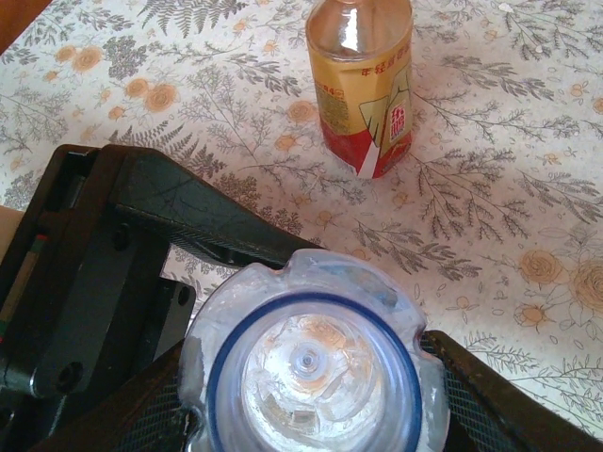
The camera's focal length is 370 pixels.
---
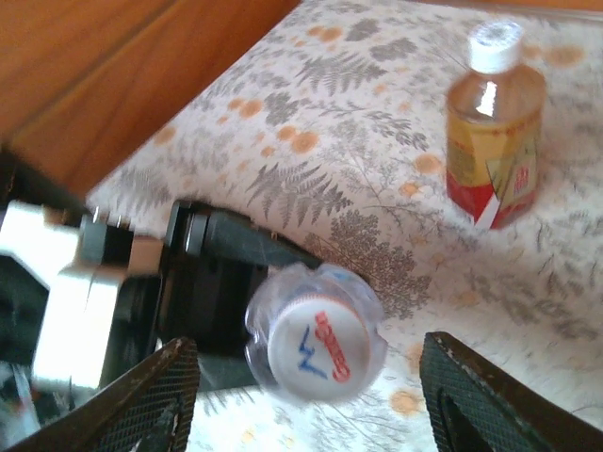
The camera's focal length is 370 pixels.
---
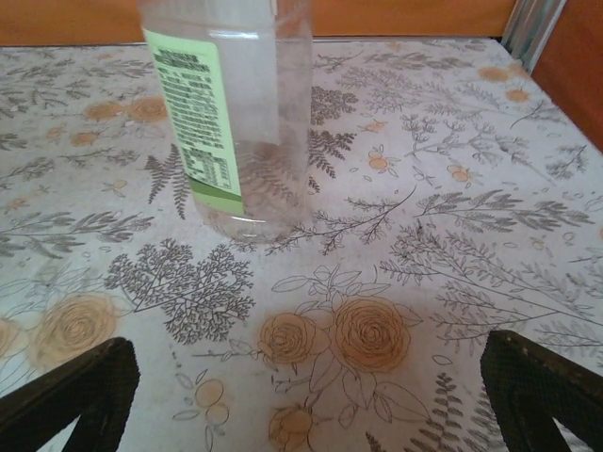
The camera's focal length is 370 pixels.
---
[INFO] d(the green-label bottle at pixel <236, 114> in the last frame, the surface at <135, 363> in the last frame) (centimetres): 10
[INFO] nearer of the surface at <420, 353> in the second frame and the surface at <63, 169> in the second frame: surface at <420, 353> in the second frame
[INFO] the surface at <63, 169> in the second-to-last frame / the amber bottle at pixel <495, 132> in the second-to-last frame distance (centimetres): 70
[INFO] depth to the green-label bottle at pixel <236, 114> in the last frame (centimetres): 15
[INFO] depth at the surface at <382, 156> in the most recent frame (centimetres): 27
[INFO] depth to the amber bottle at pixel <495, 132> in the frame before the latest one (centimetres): 25
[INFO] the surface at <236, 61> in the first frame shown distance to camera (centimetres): 42
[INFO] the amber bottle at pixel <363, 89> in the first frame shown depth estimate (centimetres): 23
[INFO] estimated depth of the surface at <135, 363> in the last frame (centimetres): 10
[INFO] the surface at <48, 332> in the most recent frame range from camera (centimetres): 18
